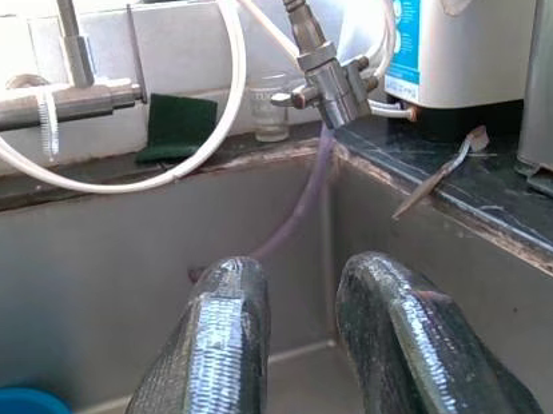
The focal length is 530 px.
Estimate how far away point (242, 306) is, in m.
0.075
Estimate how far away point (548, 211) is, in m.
0.314
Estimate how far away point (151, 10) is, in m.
0.459
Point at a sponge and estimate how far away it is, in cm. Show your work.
Location: (183, 123)
Edge pixels: (149, 129), (209, 135)
Size in pixels = √((209 - 149)² + (135 - 129)²) = 60 px
Real size ≈ 5.6 cm
Depth = focal length · real size / size in pixels = 530 · 5.6 / 60 = 49.5 cm
